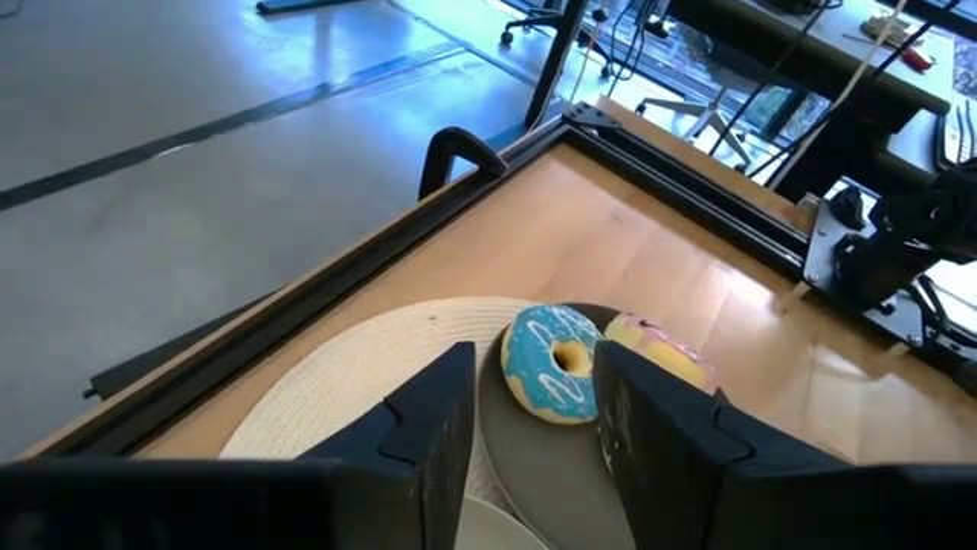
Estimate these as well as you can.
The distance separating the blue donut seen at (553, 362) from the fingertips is twenty-two centimetres.
